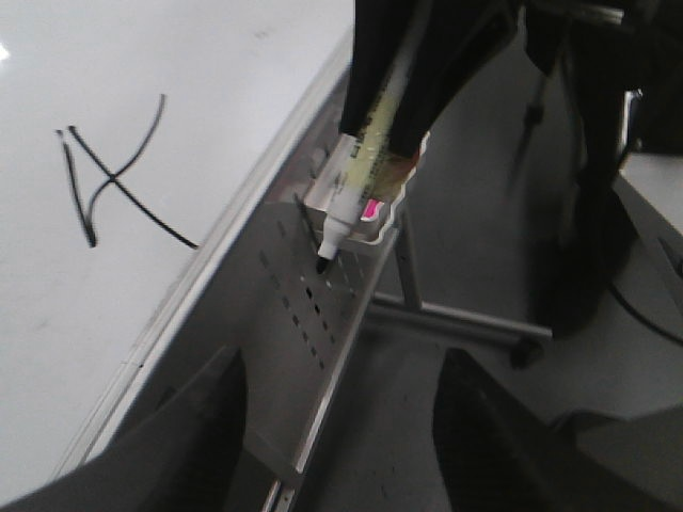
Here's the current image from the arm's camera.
Prompt: Gripper vs the whiteboard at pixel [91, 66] in the camera picture: move up or move down to point straight at it?
Response: up

Prompt: Please give the horizontal and the vertical move that line up the jaws with the marker.
Response: right 1.3 cm, then up 2.8 cm

Prompt: Estimate the left/right move needed to align the gripper with the whiteboard.
Response: left 16.4 cm

Prompt: Advance the TCP 5 cm along its approach direction: would it remain short of the marker?
Response: yes

Prompt: What distance separates the whiteboard from the camera?
Response: approx. 35.6 cm

